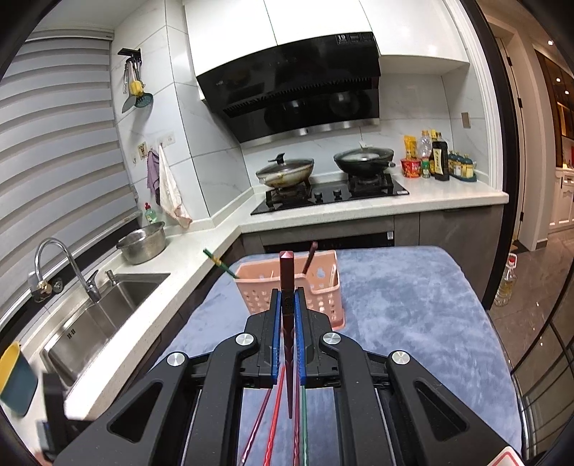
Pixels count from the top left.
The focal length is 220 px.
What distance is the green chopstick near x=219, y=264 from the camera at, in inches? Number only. 14.8
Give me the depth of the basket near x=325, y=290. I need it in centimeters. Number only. 37.2
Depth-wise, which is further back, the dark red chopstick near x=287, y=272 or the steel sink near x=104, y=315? steel sink
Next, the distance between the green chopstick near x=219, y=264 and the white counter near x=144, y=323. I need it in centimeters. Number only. 32.4
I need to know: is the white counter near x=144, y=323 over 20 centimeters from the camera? Yes
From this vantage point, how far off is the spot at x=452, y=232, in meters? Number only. 0.809
